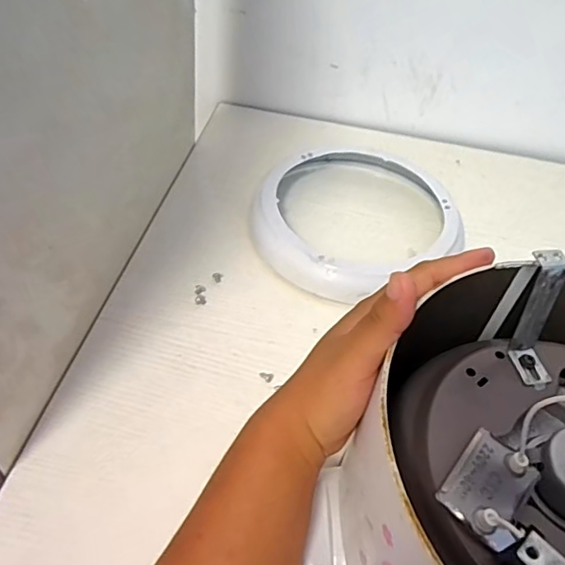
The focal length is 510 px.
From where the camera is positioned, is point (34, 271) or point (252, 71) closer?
point (34, 271)

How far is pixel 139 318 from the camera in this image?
0.417 m

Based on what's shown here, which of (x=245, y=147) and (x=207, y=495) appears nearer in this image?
(x=207, y=495)

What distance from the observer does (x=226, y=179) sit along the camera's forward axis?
0.556 m

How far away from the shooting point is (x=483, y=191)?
583 mm

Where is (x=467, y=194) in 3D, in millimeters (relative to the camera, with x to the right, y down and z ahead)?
(207, -98, 577)

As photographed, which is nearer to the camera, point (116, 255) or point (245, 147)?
point (116, 255)

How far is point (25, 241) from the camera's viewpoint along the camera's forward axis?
284mm

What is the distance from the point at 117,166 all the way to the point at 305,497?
0.883 ft

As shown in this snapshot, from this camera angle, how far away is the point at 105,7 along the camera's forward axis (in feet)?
1.025

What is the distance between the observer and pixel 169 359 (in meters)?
0.392

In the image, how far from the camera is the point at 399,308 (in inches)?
9.16

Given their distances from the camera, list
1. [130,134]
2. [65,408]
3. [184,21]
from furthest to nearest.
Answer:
[184,21], [130,134], [65,408]

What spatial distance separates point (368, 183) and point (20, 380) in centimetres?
40.2

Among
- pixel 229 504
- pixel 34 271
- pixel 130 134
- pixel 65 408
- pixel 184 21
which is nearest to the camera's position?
pixel 229 504

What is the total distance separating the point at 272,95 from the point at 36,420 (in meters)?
0.466

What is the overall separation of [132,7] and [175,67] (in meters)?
0.118

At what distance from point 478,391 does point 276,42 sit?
0.488m

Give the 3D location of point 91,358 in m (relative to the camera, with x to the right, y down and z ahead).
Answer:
(-0.143, 0.057, 0.387)

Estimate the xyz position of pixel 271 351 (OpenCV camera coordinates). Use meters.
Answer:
(-0.009, 0.054, 0.406)

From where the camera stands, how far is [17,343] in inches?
11.86

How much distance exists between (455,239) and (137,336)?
29.4cm

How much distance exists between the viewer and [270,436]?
263 mm
